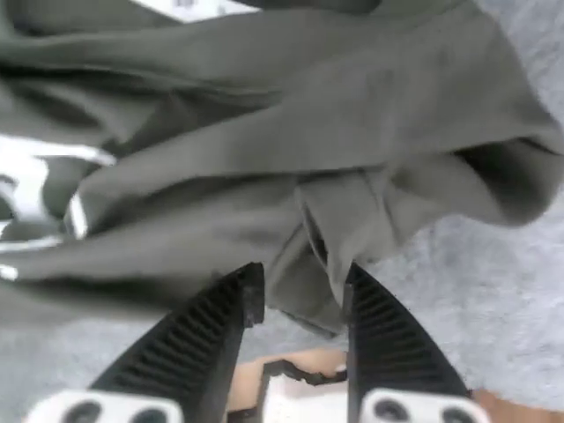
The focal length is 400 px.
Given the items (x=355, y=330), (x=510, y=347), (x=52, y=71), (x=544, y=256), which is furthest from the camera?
(x=510, y=347)

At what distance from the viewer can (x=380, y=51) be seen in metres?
0.121

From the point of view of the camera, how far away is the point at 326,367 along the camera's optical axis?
24.9 cm

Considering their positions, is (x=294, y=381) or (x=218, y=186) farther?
(x=294, y=381)

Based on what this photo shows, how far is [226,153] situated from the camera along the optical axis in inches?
5.27

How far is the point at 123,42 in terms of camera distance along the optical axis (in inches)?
4.59

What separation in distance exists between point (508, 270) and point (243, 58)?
0.493 feet

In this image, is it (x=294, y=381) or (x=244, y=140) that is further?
(x=294, y=381)

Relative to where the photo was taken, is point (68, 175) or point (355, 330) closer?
point (355, 330)

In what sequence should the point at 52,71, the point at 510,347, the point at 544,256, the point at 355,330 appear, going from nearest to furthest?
the point at 355,330
the point at 52,71
the point at 544,256
the point at 510,347

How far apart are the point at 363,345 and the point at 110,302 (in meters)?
0.118

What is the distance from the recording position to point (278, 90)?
0.130 metres

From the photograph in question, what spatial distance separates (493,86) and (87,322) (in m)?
0.212

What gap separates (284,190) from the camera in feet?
0.482

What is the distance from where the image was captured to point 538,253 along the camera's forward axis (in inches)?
7.01

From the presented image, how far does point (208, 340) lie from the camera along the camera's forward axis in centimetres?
9.6

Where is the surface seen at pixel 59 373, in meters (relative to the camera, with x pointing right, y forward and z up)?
(-0.136, 0.234, -0.095)

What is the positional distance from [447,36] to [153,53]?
88 mm

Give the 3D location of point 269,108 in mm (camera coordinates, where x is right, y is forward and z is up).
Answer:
(-7, 131, 34)

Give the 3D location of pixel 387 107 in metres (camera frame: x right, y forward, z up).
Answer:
(0.031, 0.129, 0.034)

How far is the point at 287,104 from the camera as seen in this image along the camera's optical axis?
130mm

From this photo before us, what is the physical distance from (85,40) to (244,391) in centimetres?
22.7
